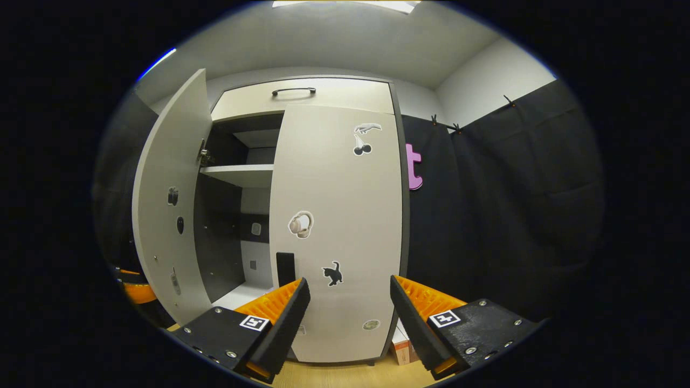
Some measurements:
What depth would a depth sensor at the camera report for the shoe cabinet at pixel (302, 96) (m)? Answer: 0.367 meters.
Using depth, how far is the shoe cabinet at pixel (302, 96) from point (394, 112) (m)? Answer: 0.244 meters.
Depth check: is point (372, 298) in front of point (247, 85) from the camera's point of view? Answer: Yes.
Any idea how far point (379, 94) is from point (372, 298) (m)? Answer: 0.564 meters.
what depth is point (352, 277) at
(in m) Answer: 0.297 meters.
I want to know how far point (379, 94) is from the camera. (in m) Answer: 0.377 meters.
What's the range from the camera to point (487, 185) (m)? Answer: 0.691 meters.
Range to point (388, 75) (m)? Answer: 1.477 meters.
